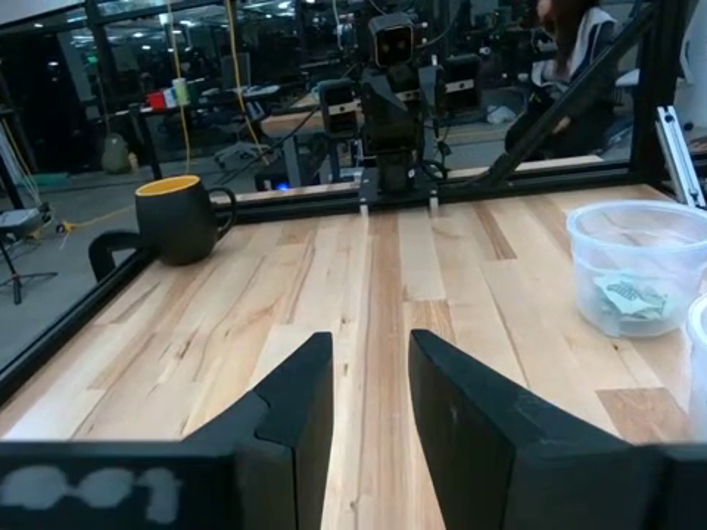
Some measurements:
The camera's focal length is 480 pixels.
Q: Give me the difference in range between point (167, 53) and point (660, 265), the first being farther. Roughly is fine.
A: about 12 feet
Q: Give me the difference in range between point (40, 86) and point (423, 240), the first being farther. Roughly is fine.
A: about 11 feet
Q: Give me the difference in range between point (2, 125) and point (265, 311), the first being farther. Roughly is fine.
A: about 10 feet
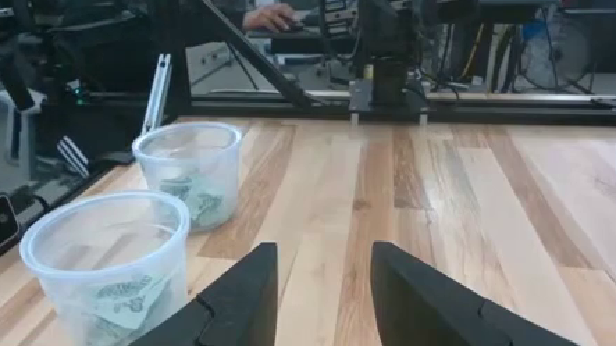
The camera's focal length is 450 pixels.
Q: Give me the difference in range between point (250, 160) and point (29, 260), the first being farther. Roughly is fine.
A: about 1 foot
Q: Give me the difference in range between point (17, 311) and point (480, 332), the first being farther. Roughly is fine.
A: about 1 foot
